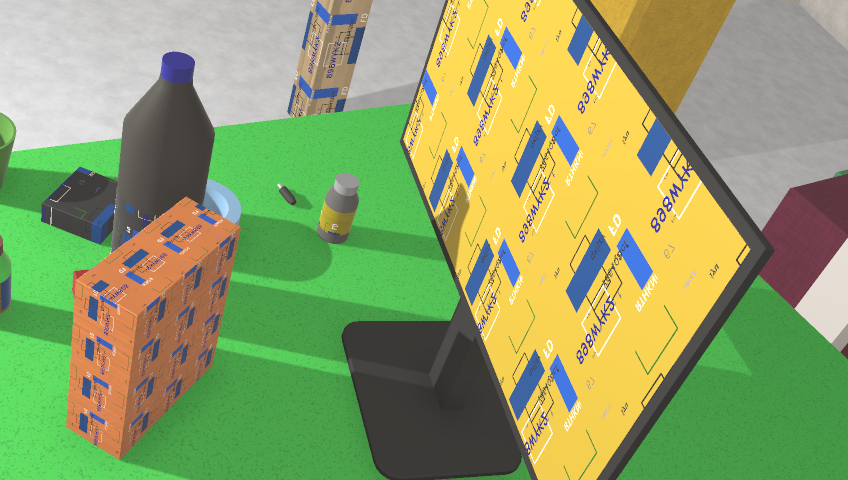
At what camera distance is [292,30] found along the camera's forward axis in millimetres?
3318

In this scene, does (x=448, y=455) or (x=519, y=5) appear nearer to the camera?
(x=519, y=5)

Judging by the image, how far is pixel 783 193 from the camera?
11.239ft

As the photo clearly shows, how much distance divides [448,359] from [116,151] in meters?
0.538

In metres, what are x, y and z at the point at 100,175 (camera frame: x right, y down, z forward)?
(-0.395, -0.079, 1.164)

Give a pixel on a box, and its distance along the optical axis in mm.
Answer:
[148,324], 817 mm

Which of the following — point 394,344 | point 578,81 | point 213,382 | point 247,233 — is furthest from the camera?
point 247,233

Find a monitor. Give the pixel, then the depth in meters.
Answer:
(549, 254), 0.825 meters

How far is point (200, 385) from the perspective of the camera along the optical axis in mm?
1007

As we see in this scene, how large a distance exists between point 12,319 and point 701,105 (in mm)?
3221

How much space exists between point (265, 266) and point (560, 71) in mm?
502

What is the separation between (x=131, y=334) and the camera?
2.639ft

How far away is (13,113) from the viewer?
2575 millimetres

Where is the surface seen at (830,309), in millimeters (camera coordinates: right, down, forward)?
(1028, 176, 2409)

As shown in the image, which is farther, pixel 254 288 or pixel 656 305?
pixel 254 288

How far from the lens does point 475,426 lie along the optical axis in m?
1.058

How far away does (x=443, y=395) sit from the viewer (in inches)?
41.57

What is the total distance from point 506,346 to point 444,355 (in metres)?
0.172

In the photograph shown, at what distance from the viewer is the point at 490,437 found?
41.41 inches
